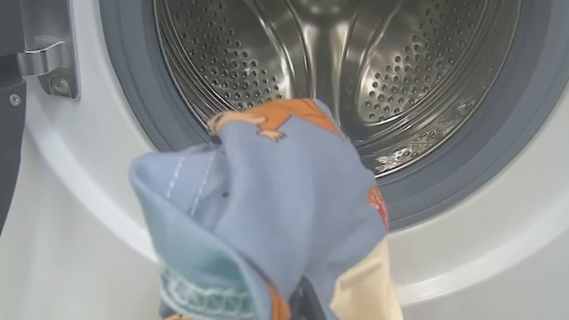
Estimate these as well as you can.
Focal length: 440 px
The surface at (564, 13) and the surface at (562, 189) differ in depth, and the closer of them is the surface at (564, 13).
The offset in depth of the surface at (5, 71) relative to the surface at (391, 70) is -14.6 in.
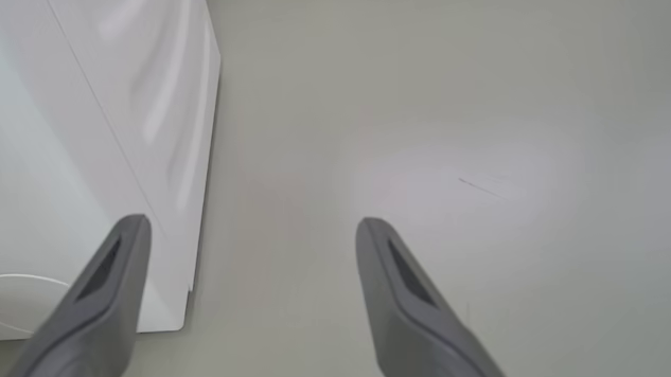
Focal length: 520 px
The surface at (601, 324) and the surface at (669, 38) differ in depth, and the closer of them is the surface at (601, 324).
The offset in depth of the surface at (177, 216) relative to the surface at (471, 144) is -5.4 in.
